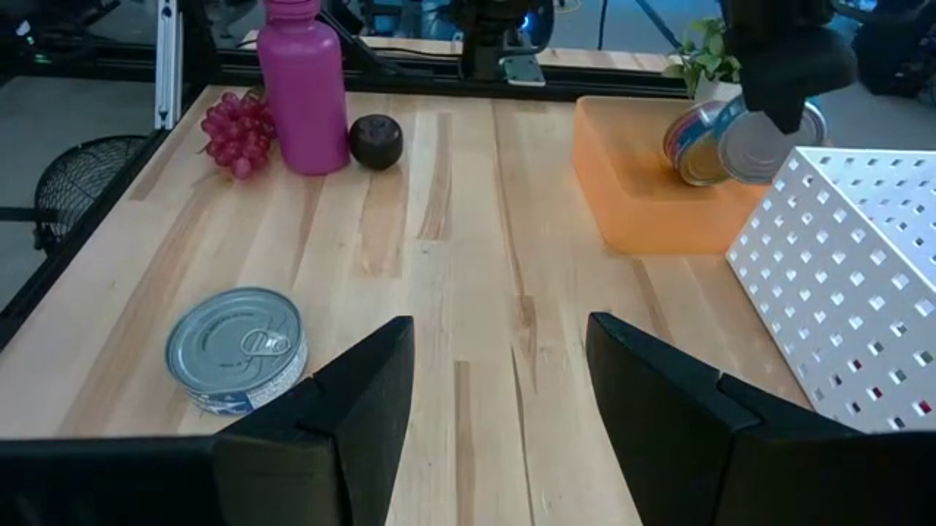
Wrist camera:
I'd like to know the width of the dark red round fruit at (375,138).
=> 2.1 inches.
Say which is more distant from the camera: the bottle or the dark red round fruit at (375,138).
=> The dark red round fruit.
